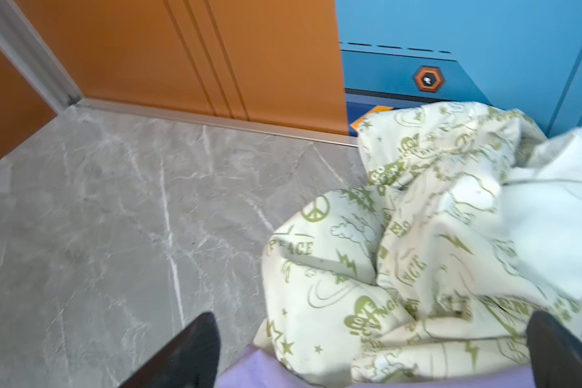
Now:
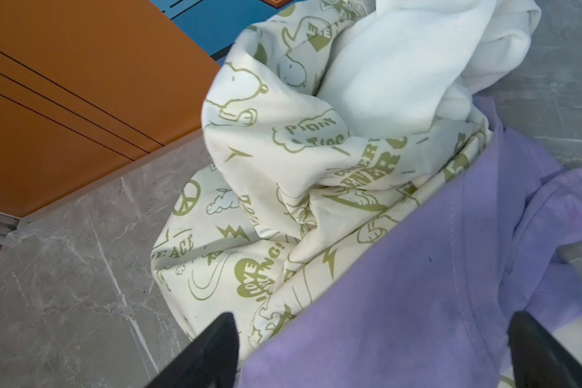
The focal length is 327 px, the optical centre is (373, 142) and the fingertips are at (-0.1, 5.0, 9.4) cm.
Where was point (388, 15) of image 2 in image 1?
[553, 186]
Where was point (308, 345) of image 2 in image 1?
out of view
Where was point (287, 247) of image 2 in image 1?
[401, 307]
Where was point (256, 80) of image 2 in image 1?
[491, 201]
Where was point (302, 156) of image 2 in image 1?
[515, 280]
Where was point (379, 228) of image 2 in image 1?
[520, 352]
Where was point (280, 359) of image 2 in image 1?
out of view
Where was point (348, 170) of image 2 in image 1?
[529, 303]
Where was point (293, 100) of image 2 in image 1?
[507, 227]
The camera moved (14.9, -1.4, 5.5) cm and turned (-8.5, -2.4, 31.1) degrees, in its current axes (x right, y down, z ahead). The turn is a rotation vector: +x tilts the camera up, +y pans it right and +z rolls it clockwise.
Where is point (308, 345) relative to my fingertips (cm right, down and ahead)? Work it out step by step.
In image 1: out of view, so can't triangulate
Depth ≈ 15.9 cm
Right of the camera ≈ -3.2 cm
Down from the camera ≈ 9.3 cm
From the fingertips = (right, down, depth) − fingertips = (-3.2, 9.3, 15.9) − (-0.1, 5.0, 9.4) = (-3.1, 4.3, 6.5) cm
Between the fingers? no
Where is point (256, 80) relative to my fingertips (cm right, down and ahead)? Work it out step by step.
In image 1: (491, 201)
Lens distortion: small
Corrected for the turn = (491, 201) rotated by (8.5, 2.4, -31.1) degrees = (507, 81)
Parallax in x = 507 − 256 = 251 px
Pixels from centre = 507 − 373 = 134 px
Depth = (focal length × move right − pixels from centre × move ahead) ÷ parallax = (327 × 14.9 − 134 × 5.5) ÷ 251 = (4872.3 − 737) ÷ 251 = 4135.3 ÷ 251 = 16.5 cm
Right of the camera ≈ -5.9 cm
Down from the camera ≈ -2.9 cm
From the fingertips = (right, down, depth) − fingertips = (-5.9, -2.9, 16.5) − (-0.1, 5.0, 9.4) = (-5.8, -7.9, 7.1) cm
Between the fingers? no
